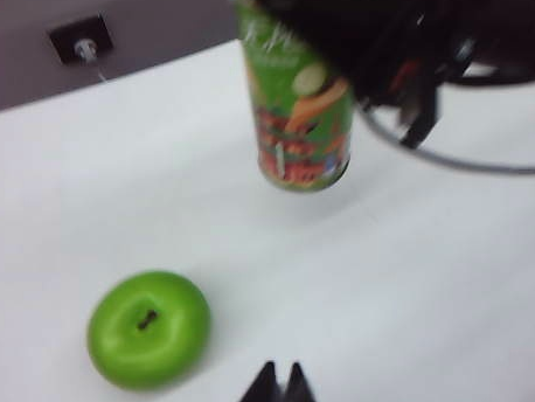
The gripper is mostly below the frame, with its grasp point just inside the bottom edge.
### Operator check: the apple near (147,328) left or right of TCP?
It's left for the apple near (147,328).

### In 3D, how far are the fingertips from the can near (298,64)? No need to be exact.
8 in away.

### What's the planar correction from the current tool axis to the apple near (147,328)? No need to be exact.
Shift 4 in to the left and 7 in down.

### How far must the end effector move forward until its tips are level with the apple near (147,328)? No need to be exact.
7 in ahead.

